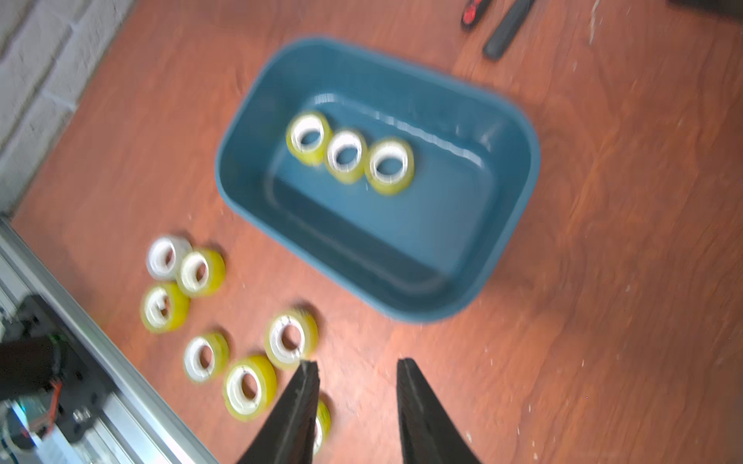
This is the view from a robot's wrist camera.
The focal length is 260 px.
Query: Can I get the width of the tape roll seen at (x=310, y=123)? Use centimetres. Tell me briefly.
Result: Best guess: 4.7 cm.
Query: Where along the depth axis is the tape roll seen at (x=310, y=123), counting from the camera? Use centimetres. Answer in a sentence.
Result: It's 27.6 cm away.
